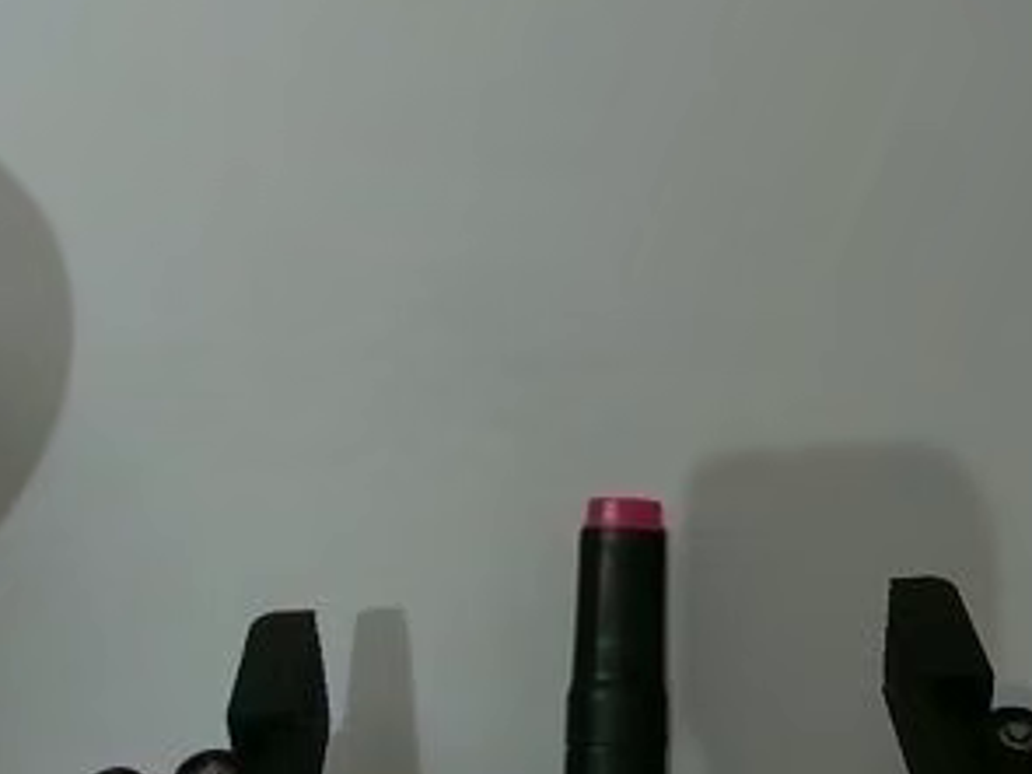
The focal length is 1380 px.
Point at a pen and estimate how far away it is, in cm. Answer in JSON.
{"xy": [617, 695], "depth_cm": 20.6}
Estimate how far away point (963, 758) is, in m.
0.145
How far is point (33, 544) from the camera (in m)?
0.220
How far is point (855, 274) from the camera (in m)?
0.243
